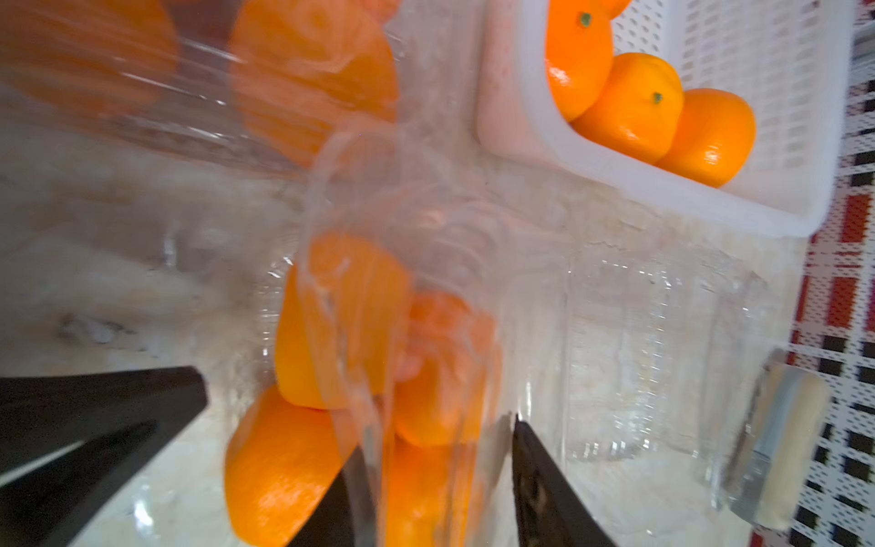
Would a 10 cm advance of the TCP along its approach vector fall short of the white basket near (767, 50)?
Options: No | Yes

Yes

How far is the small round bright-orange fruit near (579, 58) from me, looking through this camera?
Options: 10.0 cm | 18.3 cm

18.3 cm

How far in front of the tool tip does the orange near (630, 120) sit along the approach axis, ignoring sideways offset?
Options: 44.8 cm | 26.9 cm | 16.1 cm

16.1 cm

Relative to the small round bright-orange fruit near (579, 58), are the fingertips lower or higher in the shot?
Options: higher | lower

lower

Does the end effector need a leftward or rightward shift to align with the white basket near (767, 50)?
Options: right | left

right

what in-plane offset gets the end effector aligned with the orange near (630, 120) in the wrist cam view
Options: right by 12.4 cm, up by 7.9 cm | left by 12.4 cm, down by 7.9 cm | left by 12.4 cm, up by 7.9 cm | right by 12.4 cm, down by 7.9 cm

right by 12.4 cm, up by 7.9 cm

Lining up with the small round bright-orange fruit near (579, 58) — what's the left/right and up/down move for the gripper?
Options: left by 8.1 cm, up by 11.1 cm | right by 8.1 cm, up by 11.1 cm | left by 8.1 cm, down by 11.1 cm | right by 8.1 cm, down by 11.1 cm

right by 8.1 cm, up by 11.1 cm

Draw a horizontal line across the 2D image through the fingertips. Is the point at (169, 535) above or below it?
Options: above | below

below

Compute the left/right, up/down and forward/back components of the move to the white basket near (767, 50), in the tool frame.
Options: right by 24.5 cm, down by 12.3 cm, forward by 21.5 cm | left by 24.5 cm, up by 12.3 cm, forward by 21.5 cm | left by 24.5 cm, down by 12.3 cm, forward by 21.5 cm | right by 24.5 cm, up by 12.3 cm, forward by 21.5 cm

right by 24.5 cm, up by 12.3 cm, forward by 21.5 cm

